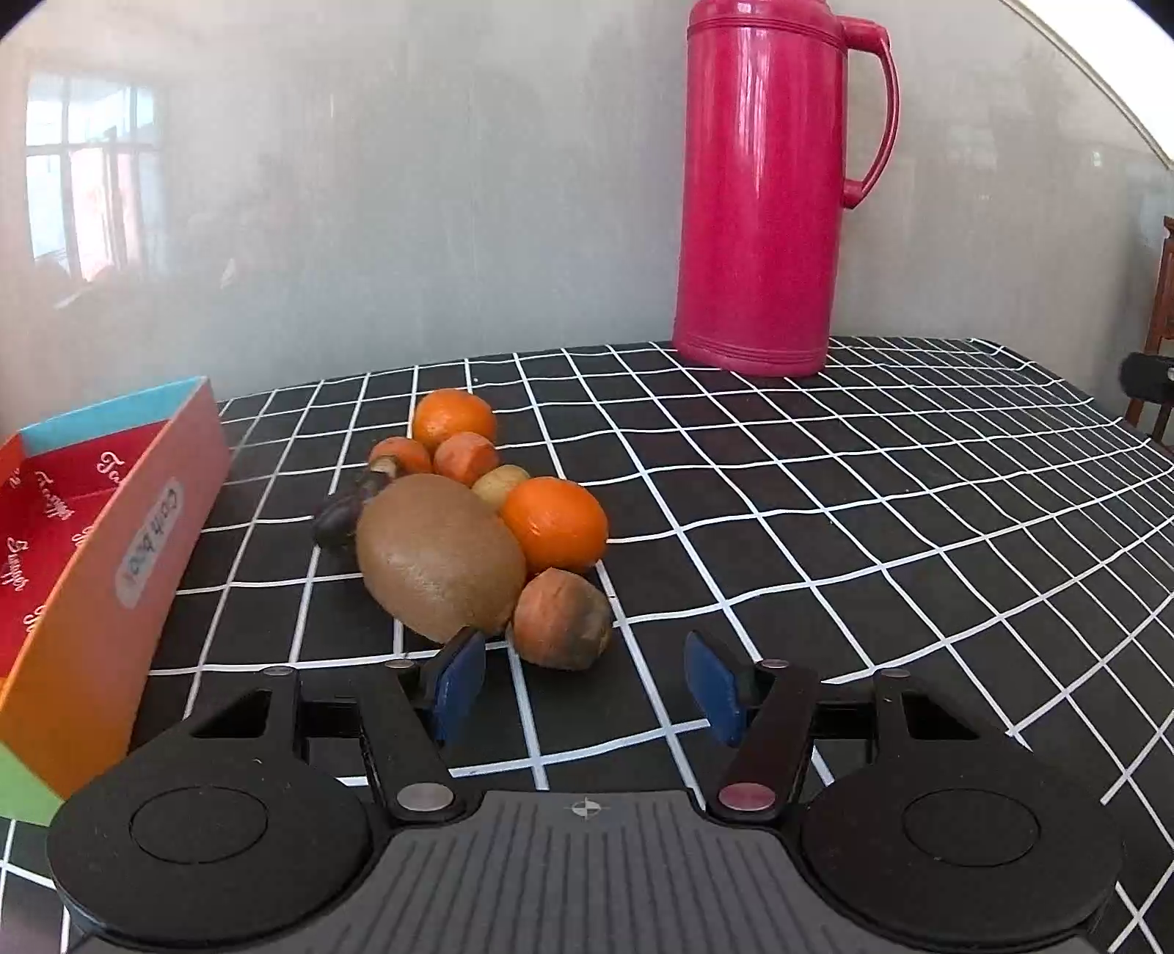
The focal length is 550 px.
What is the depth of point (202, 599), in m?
0.188
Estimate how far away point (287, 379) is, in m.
0.422
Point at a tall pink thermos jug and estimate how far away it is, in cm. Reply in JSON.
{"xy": [764, 191], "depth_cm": 33.6}
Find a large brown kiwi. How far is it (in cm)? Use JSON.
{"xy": [441, 558], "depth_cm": 15.7}
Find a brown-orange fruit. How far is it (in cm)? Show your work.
Position in the image: (562, 621)
Endpoints: (515, 606), (610, 638)
Apparent span = sqrt((610 - 515)^2 + (638 - 606)^2) = 100 px
Actual span ≈ 3.0 cm
Distance = focal length * actual span / apparent span = 550 * 3.0 / 100 = 16.5 cm
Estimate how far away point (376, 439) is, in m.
0.310
